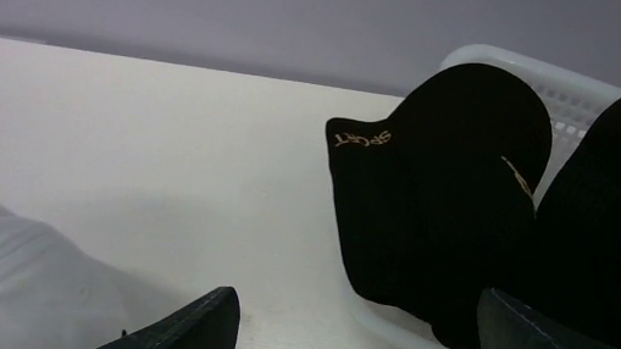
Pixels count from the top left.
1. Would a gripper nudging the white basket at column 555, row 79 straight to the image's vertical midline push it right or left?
left
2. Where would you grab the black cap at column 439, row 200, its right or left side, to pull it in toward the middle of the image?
left
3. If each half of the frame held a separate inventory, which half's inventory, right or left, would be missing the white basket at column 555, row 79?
left
